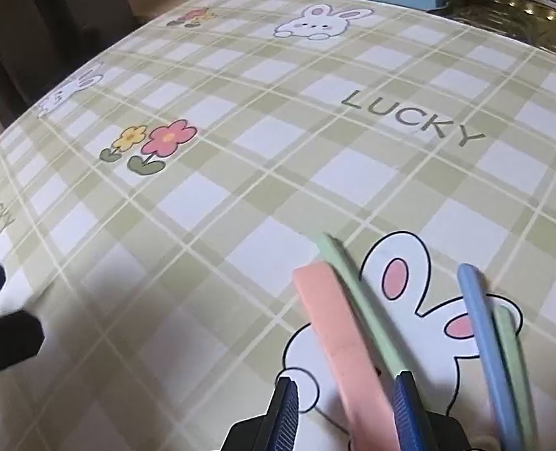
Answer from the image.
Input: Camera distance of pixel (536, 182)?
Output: about 176 mm
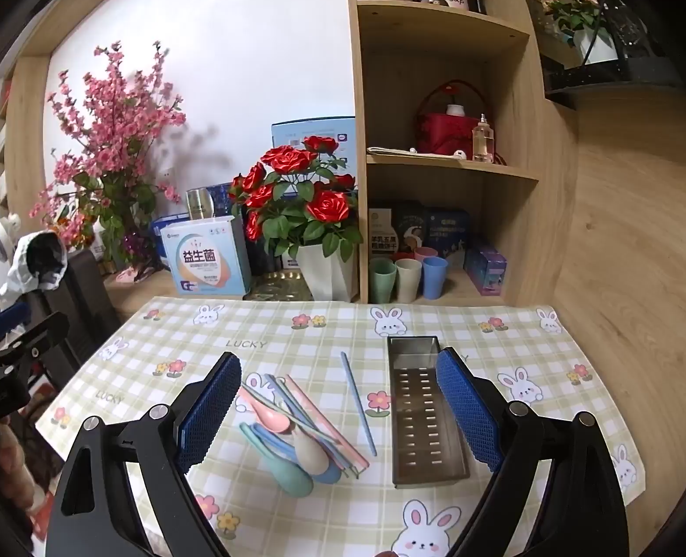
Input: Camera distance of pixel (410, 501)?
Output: about 243 mm
